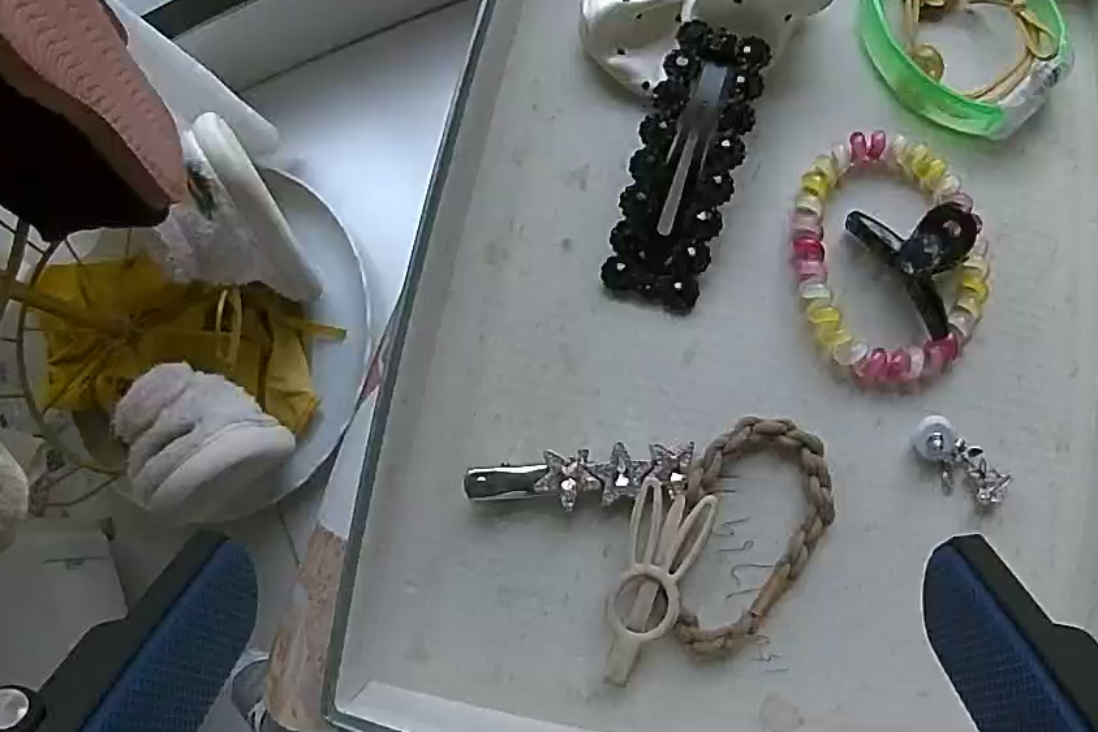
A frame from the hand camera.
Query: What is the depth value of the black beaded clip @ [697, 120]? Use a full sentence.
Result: From the viewpoint of this photo, the black beaded clip @ [697, 120] is 21.8 cm away.
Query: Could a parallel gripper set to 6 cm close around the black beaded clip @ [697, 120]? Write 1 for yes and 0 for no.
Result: 1
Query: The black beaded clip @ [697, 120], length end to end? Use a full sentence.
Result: Based on the photo, the length of the black beaded clip @ [697, 120] is estimated at 8.1 cm.
